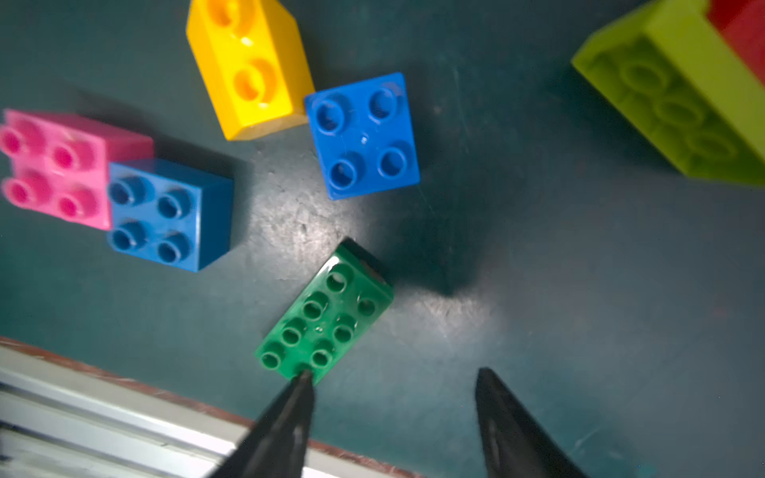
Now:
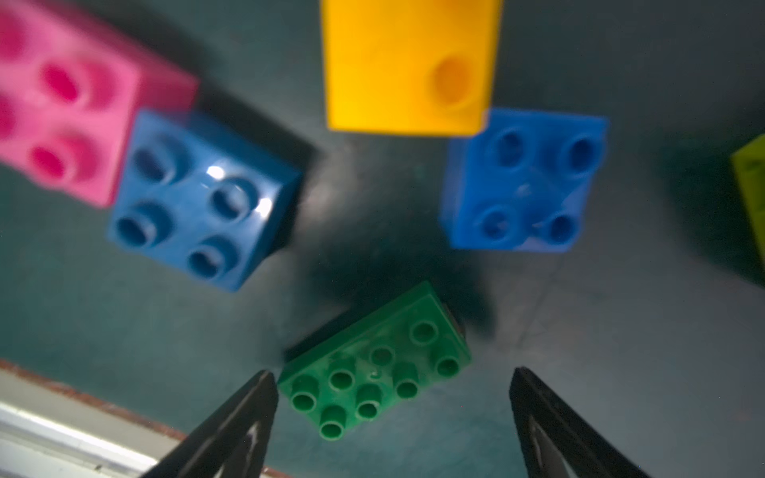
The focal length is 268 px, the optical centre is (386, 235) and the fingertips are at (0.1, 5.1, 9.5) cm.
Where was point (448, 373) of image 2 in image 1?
[370, 314]
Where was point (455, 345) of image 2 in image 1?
[367, 288]
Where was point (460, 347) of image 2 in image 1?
[375, 289]
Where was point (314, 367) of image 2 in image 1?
[274, 330]
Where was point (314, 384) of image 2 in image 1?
[279, 345]
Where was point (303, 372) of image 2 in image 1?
[269, 336]
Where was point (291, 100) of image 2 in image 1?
[212, 133]
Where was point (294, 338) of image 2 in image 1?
[269, 310]
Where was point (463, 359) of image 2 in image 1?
[383, 299]
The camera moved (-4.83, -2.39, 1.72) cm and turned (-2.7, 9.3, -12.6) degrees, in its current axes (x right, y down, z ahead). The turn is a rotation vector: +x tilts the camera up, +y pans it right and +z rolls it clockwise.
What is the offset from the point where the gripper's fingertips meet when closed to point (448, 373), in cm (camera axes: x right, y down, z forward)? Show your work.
Match in image 1: (370, 314)
Lens distortion: small
Corrected for the turn = (370, 314) rotated by (2.7, -9.3, 12.6) degrees = (310, 292)
Disparity in x = 310 - 448 = -138 px
Pixels from centre = 310 - 386 = -76 px
Depth = (focal length * move right - pixels from centre * move ahead) / disparity = (268 * (-4.83) - (-76) * 1.72) / (-138) = (-1294.44 - (-130.72)) / (-138) = -1163.72 / (-138) = 8.4 cm
Right of the camera ≈ 2.0 cm
Down from the camera ≈ 4.0 cm
From the fingertips = (right, down, depth) - fingertips = (2.0, 4.0, 8.4) - (0.1, 5.1, 9.5) = (1.9, -1.1, -1.1) cm
Would the fingertips close on that exact spot? maybe
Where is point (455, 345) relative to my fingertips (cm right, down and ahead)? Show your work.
Match in image 1: (367, 288)
Lens distortion: small
Corrected for the turn = (367, 288) rotated by (2.7, -9.3, 12.6) degrees = (313, 266)
Disparity in x = 313 - 455 = -142 px
Pixels from centre = 313 - 386 = -73 px
Depth = (focal length * move right - pixels from centre * move ahead) / disparity = (268 * (-4.83) - (-73) * 1.72) / (-142) = (-1294.44 - (-125.56)) / (-142) = -1168.88 / (-142) = 8.2 cm
Right of the camera ≈ 2.1 cm
Down from the camera ≈ 3.1 cm
From the fingertips = (right, down, depth) - fingertips = (2.1, 3.1, 8.2) - (0.1, 5.1, 9.5) = (2.0, -2.0, -1.3) cm
Would the fingertips close on that exact spot? no
